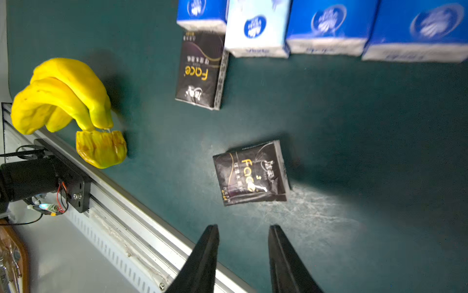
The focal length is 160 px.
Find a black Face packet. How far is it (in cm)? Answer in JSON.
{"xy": [251, 170], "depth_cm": 14.5}
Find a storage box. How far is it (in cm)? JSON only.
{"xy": [330, 26], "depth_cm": 11.1}
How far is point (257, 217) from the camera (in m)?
0.172
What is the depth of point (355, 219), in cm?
13.6
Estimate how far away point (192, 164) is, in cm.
19.9
